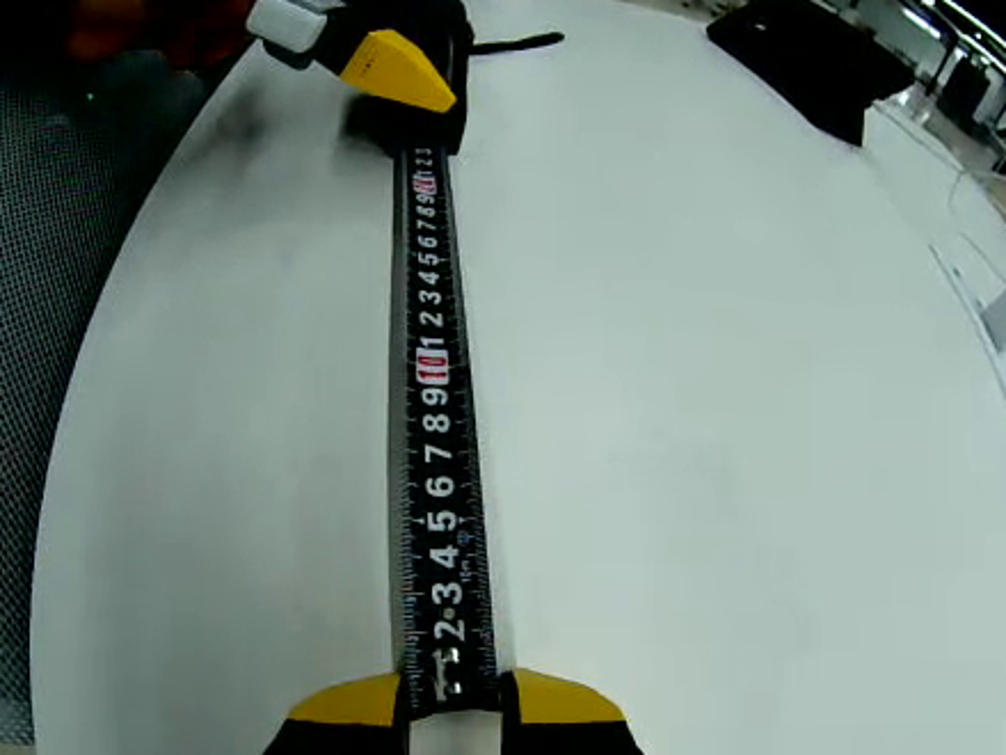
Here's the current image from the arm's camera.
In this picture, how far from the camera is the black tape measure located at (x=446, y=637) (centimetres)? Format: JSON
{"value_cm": 11}

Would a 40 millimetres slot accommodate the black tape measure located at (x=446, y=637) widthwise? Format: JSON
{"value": true}

